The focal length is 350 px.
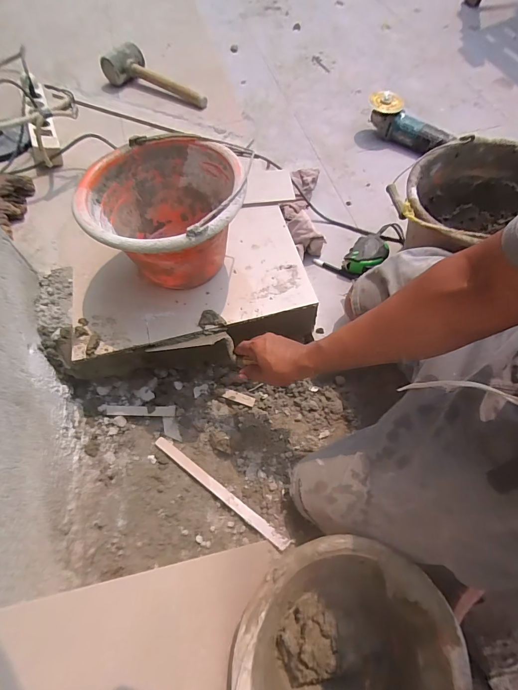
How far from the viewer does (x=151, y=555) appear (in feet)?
1.890

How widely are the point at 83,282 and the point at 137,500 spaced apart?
15.78 inches

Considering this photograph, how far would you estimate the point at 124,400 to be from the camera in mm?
678

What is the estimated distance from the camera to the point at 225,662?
408 millimetres

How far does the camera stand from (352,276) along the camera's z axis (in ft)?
2.449

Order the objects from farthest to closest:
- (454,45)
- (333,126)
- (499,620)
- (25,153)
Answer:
(454,45), (333,126), (25,153), (499,620)

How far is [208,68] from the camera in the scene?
42.42 inches

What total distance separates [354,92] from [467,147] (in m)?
0.618

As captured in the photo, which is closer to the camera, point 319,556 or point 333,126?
point 319,556

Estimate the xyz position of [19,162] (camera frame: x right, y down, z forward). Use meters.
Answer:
(-0.548, -0.417, 0.790)

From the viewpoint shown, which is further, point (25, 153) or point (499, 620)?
point (25, 153)

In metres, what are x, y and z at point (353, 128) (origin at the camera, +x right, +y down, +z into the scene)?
(0.273, -0.623, 0.997)

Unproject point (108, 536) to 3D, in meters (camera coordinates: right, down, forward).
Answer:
(-0.245, 0.312, 0.562)

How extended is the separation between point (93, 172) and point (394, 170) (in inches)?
29.29

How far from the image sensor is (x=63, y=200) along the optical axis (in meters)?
0.721

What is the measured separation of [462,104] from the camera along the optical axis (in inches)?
41.34

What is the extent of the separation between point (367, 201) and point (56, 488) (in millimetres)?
886

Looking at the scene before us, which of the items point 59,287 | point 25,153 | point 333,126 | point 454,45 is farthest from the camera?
point 454,45

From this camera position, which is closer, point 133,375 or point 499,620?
point 499,620

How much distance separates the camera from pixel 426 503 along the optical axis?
0.401 m

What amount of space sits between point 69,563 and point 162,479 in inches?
6.99

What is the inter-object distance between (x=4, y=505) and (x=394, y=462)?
0.487m

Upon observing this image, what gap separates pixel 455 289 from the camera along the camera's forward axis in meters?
0.341
